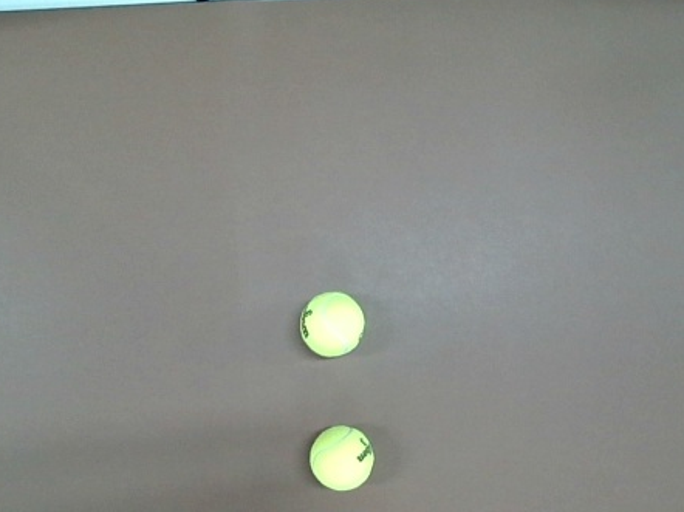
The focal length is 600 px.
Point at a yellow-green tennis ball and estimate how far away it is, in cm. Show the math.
Pixel: (331, 319)
Endpoints: (300, 324), (364, 324)
Size in pixels = 364 - 300 = 64 px
Actual size: about 6.5 cm
Distance from the camera = focal length * actual size / size in pixels = 600 * 6.5 / 64 = 60.9 cm
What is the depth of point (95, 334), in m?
0.658
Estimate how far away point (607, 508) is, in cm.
68.2
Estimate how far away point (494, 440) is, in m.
0.677
